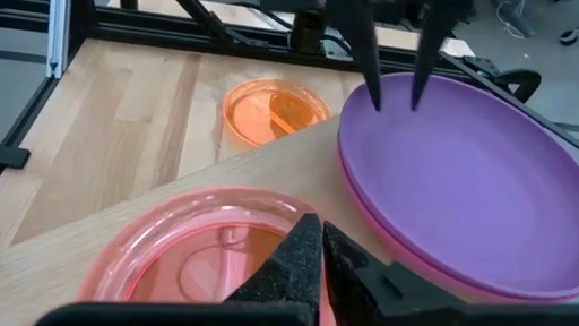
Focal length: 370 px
### For the spot at pixel (66, 86) and the spot at pixel (63, 219), how much farther from the camera is the first?
13.2 centimetres

### How far from the spot at pixel (394, 282) is the spot at pixel (578, 117)?
289.0 centimetres

### I wonder if the spot at pixel (541, 8) is further away from the camera than the spot at pixel (394, 282). Reply YES or NO.
YES

